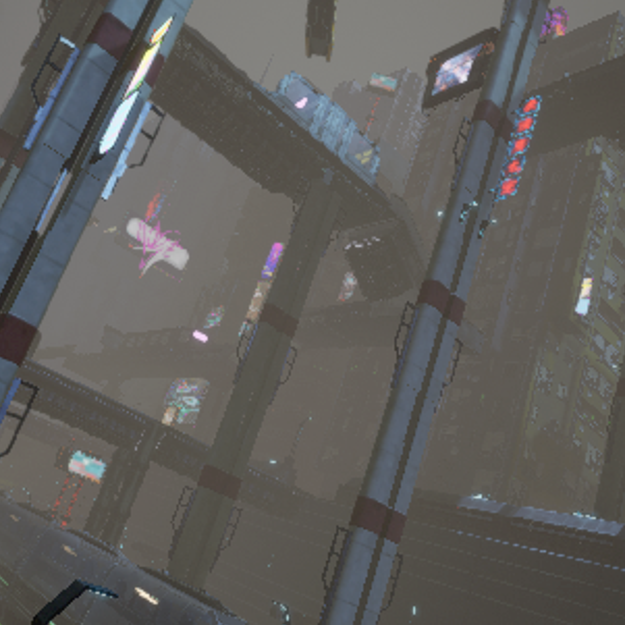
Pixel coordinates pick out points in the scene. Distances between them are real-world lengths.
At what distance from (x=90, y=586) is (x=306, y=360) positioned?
64709 millimetres

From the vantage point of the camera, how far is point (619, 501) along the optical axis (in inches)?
1416

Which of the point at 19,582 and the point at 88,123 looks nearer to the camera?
the point at 88,123

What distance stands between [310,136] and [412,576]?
25.4 m

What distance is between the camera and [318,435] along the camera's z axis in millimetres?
69911

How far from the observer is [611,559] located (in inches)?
1221

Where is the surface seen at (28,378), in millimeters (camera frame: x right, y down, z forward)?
(-15271, 3592, 33583)

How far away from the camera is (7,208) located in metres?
16.2

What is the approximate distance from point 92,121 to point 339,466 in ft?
149

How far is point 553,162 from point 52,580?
51888 mm

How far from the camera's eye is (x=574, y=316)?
53.5 metres

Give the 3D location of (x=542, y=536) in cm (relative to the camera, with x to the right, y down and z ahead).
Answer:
(1090, 1099, 3356)

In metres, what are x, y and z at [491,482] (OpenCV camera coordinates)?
(12.53, 12.48, 49.76)

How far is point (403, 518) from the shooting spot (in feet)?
82.0

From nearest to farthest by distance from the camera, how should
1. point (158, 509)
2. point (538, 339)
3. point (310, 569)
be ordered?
1. point (310, 569)
2. point (538, 339)
3. point (158, 509)

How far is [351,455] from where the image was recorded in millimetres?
59927

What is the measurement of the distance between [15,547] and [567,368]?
4278cm

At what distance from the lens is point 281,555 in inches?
1750

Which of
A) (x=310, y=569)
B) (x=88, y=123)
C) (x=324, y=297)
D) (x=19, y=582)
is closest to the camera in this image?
(x=88, y=123)

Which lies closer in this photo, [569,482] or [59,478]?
[569,482]

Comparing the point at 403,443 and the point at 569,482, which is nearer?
the point at 403,443

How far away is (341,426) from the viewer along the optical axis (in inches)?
2403

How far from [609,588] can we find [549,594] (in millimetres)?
2668
